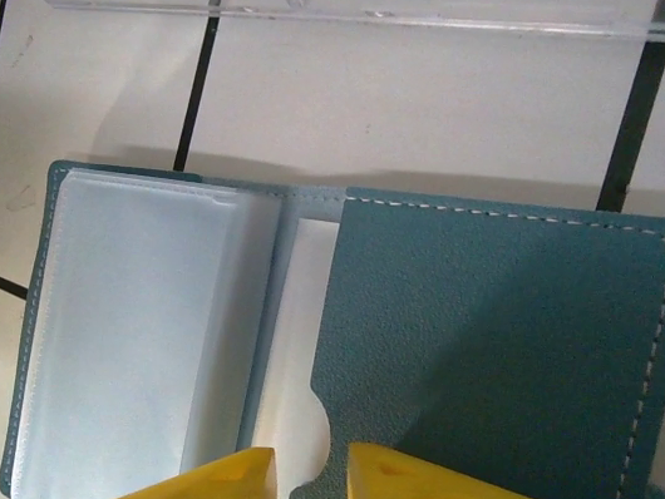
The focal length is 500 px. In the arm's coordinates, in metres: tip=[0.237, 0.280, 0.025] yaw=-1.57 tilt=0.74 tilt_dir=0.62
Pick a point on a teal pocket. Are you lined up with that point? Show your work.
Teal pocket: pixel (488, 346)
Going straight down, the gripper lands at: (322, 466)
Error right in the image ≈ 0.032 m
Error up in the image ≈ 0.023 m
Image right, in the arm's axes = (cos(yaw), sin(yaw)) = (cos(-1.57), sin(-1.57)) = (0.001, -1.000)
Image up, in the arm's axes = (-sin(yaw), cos(yaw)) = (1.000, 0.001)
Move = error right × image right + error up × image up = 0.032 × (0.001, -1.000) + 0.023 × (1.000, 0.001) = (0.023, -0.032) m
Target = tip + move = (0.237, 0.280) + (0.023, -0.032) = (0.260, 0.248) m
Distance to move = √(0.023² + (-0.032)²) = 0.039 m
Lined up (within 0.02 m)? 0.039 ≥ 0.02, so no
